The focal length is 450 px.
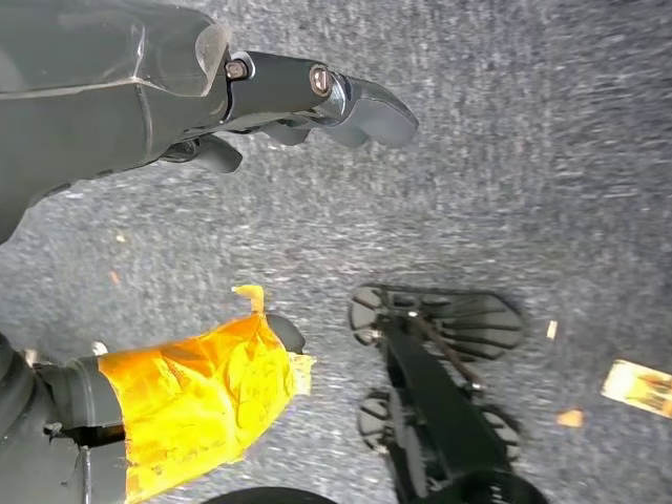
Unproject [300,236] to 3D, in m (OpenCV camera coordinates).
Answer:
(-0.055, -0.023, 0.687)

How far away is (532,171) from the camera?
1.822ft

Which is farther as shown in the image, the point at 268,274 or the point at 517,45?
the point at 268,274

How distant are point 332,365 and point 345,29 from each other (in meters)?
0.49

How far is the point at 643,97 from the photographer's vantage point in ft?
1.65

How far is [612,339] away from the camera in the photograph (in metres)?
0.57

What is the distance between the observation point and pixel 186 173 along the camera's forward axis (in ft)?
2.42

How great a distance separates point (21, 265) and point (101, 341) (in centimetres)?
27.1

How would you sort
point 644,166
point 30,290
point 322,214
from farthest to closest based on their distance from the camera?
point 30,290
point 322,214
point 644,166

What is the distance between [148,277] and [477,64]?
0.64m

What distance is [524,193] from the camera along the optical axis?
56.4 cm

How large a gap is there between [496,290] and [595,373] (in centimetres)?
15.3

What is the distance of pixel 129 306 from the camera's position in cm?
85.3

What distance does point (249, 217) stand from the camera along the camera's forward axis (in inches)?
28.04

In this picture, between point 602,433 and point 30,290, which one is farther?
point 30,290

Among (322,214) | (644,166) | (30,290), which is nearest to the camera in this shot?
(644,166)

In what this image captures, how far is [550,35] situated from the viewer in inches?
20.37

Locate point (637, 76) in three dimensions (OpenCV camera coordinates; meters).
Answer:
(0.315, -0.185, 0.502)

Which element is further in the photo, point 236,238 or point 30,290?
point 30,290

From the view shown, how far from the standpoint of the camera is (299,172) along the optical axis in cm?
66.4

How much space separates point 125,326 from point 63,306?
179mm

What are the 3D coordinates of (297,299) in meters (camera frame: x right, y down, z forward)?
(-0.062, 0.075, 0.714)

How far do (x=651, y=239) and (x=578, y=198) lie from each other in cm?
8.7
